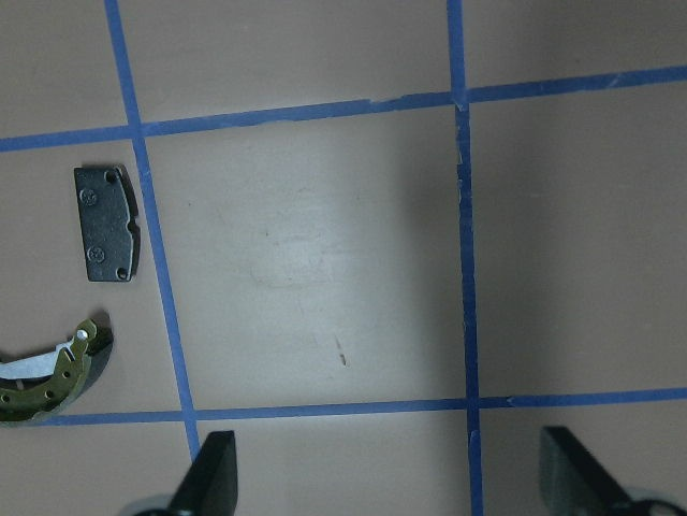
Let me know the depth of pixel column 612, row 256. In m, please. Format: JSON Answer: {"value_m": 0.37}
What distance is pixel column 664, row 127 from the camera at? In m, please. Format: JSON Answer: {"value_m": 0.34}
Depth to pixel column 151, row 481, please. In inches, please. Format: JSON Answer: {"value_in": 18}
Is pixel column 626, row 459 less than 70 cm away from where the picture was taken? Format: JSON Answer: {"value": true}
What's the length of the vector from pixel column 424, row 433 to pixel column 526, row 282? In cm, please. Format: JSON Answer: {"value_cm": 15}
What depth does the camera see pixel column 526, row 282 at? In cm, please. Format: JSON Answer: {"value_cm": 38}
